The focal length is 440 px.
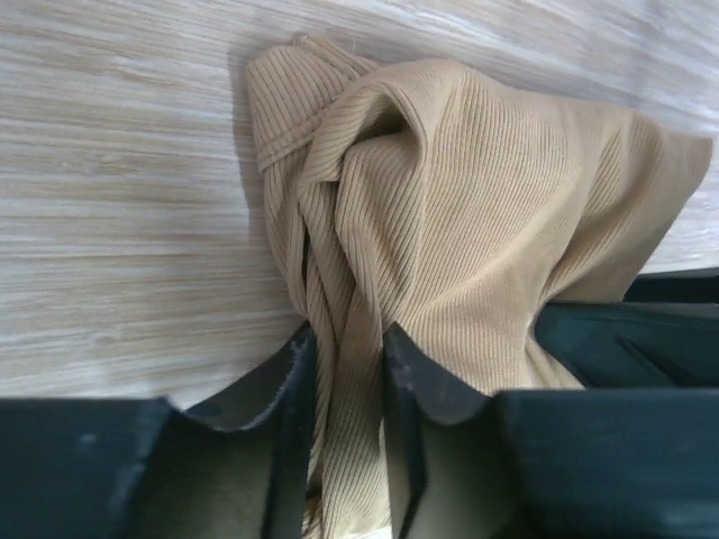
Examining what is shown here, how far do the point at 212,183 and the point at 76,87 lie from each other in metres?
0.036

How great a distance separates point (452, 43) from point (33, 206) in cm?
12.6

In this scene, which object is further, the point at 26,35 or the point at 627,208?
the point at 627,208

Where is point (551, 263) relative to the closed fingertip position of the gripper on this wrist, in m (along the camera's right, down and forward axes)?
(0.077, -0.022, 0.020)

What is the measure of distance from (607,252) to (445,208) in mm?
79

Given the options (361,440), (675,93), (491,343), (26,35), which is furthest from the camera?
(675,93)

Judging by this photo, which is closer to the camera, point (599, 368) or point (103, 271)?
point (103, 271)

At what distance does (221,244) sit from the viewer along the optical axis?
0.411 feet

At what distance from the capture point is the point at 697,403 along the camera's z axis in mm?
35

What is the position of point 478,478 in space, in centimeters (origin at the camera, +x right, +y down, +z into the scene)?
(0.9, 1.6, 3.4)

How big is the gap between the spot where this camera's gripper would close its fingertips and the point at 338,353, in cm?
1.7

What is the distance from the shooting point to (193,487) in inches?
1.28

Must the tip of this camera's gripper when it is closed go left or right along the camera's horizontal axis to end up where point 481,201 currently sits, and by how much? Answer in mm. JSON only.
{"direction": "right", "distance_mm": 41}

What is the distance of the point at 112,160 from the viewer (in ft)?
0.343

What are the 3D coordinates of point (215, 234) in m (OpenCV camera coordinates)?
(-0.041, -0.011, 0.123)

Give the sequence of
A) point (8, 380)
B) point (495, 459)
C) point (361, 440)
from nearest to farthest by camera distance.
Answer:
point (495, 459) < point (8, 380) < point (361, 440)

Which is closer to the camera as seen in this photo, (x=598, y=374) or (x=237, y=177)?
(x=237, y=177)

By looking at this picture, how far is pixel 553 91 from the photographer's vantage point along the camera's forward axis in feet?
0.562

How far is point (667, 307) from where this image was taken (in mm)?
148

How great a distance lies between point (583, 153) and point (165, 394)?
0.157m

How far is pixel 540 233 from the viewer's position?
159mm

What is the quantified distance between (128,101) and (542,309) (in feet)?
0.505

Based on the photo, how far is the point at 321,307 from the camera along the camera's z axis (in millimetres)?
131

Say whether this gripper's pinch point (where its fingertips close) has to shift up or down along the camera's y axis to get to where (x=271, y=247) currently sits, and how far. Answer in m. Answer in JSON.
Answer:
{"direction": "up", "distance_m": 0.025}

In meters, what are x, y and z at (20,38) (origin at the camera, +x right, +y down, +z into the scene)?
(-0.069, -0.048, 0.089)

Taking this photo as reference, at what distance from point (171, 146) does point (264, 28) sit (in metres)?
0.038

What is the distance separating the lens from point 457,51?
143 millimetres
